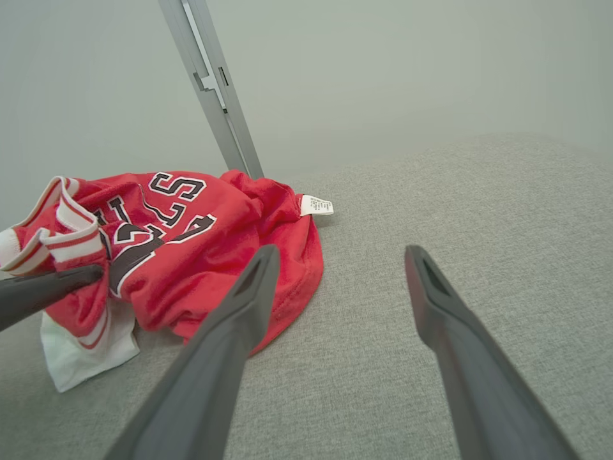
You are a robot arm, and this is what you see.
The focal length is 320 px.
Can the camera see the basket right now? no
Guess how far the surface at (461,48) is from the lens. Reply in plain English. The camera is 604 mm from the surface at (461,48).
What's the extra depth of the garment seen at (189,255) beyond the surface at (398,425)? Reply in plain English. 60 mm, approximately.
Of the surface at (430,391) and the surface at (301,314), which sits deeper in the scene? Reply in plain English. The surface at (301,314) is the more distant one.
